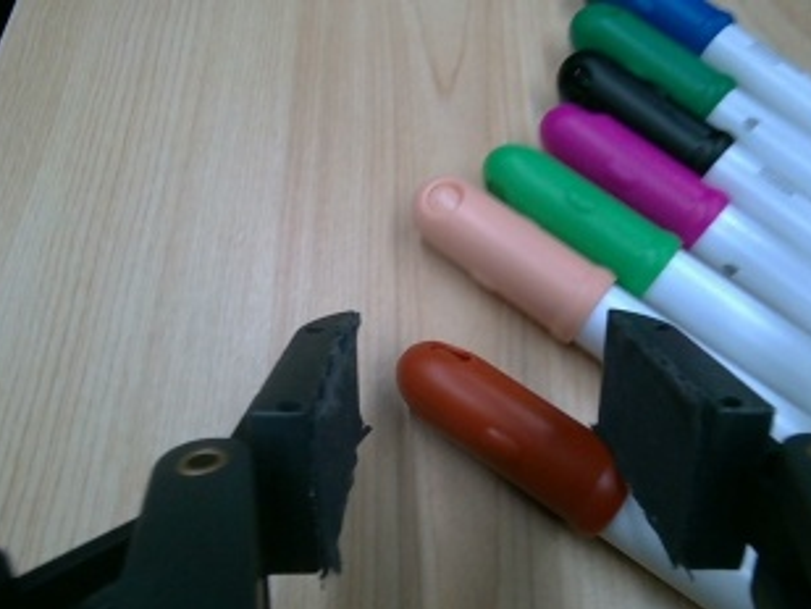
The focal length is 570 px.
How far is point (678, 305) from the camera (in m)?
0.12
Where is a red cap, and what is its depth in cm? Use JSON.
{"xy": [492, 416], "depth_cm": 10.6}
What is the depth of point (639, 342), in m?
0.08
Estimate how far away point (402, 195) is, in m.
0.14
